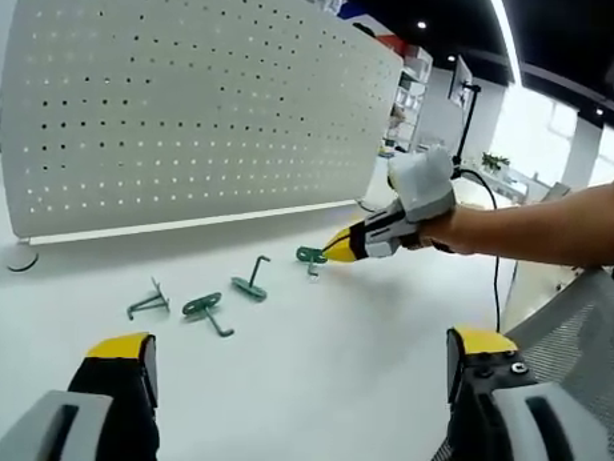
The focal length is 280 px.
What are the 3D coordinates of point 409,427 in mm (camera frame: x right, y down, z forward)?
(91, 175, 192)

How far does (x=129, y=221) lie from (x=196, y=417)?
0.274 m

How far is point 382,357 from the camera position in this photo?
266 mm

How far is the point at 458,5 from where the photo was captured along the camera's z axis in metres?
2.439

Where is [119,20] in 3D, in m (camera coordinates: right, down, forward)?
(-0.206, -0.223, 0.189)

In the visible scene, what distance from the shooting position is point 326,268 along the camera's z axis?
15.63 inches

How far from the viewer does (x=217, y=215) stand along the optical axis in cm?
42.7

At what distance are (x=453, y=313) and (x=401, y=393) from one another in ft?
0.594

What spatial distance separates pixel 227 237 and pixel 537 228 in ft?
1.358

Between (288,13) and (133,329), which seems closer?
(133,329)

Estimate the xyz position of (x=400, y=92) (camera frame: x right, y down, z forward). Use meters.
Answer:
(1.453, -2.073, 3.767)

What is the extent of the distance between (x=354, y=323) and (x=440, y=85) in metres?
5.865

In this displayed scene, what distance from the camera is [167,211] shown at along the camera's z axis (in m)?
0.363

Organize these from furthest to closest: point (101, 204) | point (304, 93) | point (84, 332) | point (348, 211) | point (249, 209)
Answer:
1. point (348, 211)
2. point (249, 209)
3. point (304, 93)
4. point (101, 204)
5. point (84, 332)

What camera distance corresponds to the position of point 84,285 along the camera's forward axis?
0.750ft

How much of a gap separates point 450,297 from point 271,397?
321 mm

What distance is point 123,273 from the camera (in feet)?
0.882

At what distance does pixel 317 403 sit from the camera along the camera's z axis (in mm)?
206

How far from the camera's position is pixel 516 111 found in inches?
155.96

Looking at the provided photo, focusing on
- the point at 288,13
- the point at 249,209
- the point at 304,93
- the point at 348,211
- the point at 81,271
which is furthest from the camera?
the point at 348,211

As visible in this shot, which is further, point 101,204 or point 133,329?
point 101,204

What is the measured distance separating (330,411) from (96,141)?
1.208 feet
